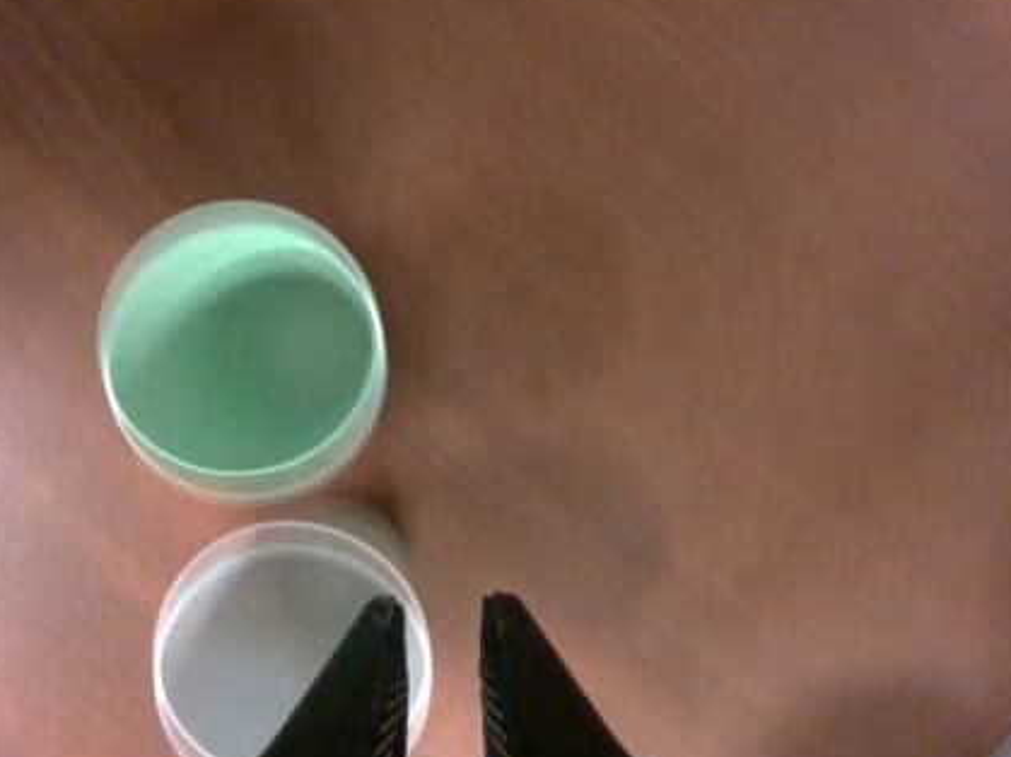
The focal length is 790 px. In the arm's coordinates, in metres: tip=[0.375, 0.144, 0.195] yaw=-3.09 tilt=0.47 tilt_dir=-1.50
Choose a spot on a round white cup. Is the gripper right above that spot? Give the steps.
Round white cup: pixel (269, 596)
Where the gripper would land: (452, 456)
Gap right in the image ≈ -0.052 m
Gap up in the image ≈ -0.033 m
Image right, in the arm's axes = (cos(yaw), sin(yaw)) = (cos(-3.09), sin(-3.09)) = (-0.999, -0.052)
Image up, in the arm's axes = (-sin(yaw), cos(yaw)) = (0.052, -0.999)
Move = gap right × image right + gap up × image up = -0.052 × (-0.999, -0.052) + (-0.033) × (0.052, -0.999) = (0.050, 0.036) m
Goal = tip + move = (0.375, 0.144) + (0.050, 0.036) = (0.425, 0.180) m
Distance to move = √(0.050² + 0.036²) = 0.062 m
Lined up (within 0.02 m)? 0.062 ≥ 0.02, so no
